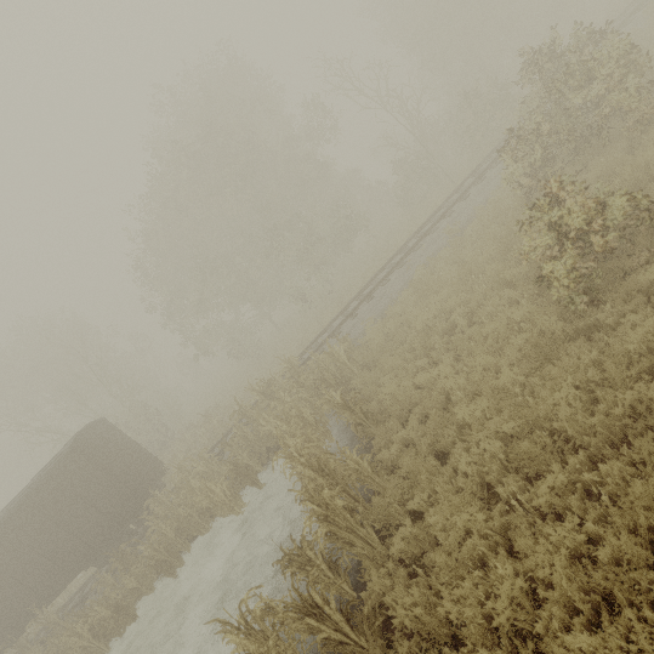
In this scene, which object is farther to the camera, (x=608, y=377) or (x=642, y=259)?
(x=642, y=259)

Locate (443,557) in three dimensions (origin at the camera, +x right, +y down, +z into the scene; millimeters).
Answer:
(1555, 3073, 5193)

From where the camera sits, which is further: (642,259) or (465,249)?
(465,249)

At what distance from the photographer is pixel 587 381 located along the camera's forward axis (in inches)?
232

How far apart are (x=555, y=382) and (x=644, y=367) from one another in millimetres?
1142

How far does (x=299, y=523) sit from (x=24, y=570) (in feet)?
43.0

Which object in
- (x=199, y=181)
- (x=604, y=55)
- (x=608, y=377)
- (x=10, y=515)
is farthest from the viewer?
(x=199, y=181)

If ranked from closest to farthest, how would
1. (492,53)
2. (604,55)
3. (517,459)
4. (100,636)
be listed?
(517,459) < (604,55) < (100,636) < (492,53)

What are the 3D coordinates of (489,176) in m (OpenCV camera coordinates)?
(7.05, -6.53, 16.78)

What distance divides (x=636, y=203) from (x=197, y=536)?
15887 mm

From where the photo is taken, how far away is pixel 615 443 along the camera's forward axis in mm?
5166

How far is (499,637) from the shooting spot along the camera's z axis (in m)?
4.58

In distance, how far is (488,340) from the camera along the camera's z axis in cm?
837

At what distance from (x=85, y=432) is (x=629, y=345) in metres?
18.5

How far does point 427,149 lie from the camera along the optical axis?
73.3 ft

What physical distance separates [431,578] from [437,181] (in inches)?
947

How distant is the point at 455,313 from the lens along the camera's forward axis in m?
10.4

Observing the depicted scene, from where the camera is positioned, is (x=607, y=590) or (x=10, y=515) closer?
(x=607, y=590)

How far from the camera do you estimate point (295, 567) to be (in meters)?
6.93

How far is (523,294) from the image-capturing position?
8926 millimetres

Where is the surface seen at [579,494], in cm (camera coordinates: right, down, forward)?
(313, 207, 481)

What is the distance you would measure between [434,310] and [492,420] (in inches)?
216

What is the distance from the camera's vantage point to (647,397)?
4717 millimetres
